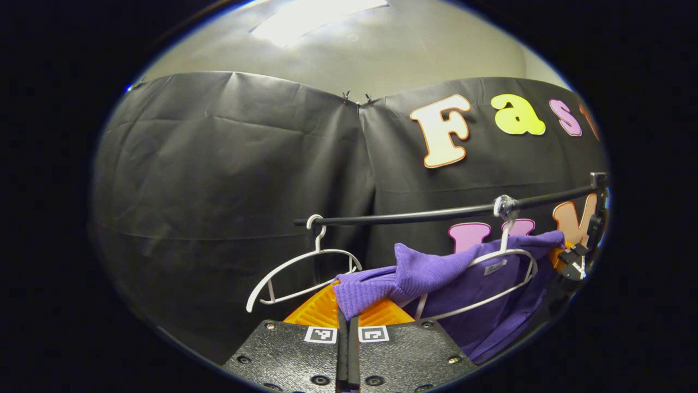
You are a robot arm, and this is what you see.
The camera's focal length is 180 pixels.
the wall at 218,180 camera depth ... 351 mm
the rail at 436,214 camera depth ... 232 mm
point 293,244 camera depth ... 459 mm
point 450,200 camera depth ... 526 mm
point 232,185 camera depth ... 377 mm
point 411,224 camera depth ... 612 mm
